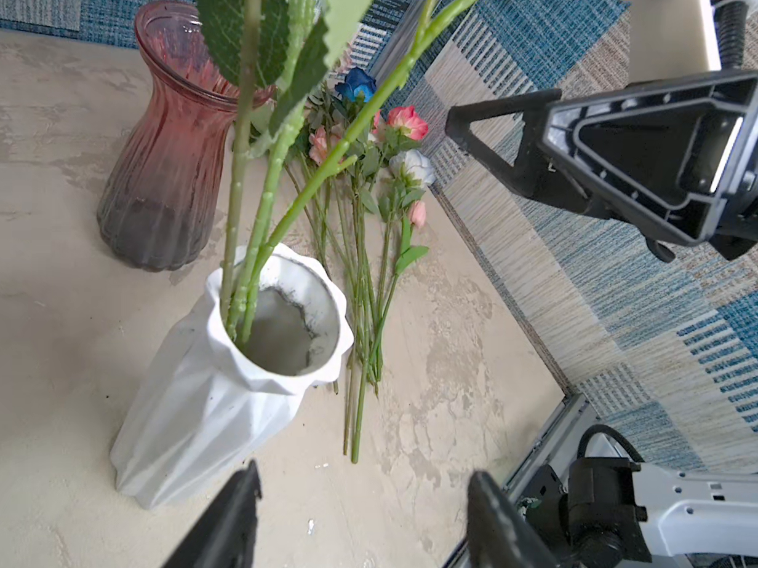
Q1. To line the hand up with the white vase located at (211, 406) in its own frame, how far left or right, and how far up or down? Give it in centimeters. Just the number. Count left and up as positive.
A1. (6.7, -5.2)

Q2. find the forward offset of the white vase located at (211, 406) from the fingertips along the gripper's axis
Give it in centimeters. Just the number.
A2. 7.9

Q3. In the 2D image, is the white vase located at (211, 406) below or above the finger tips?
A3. above

